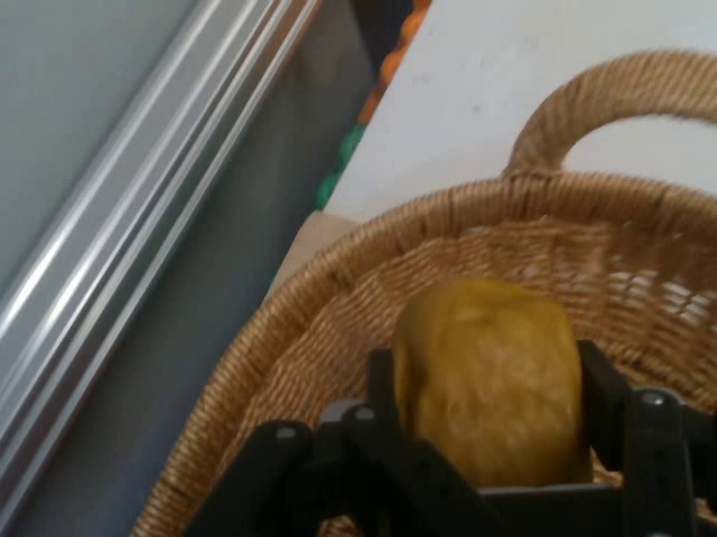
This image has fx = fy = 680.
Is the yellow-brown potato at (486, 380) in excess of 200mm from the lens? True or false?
False.
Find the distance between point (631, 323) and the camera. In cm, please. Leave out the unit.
28.9
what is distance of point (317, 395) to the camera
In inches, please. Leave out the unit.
11.6
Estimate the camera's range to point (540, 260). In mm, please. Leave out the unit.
299
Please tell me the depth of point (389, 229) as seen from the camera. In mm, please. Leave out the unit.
297
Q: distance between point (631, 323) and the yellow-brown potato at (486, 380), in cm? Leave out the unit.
16.0
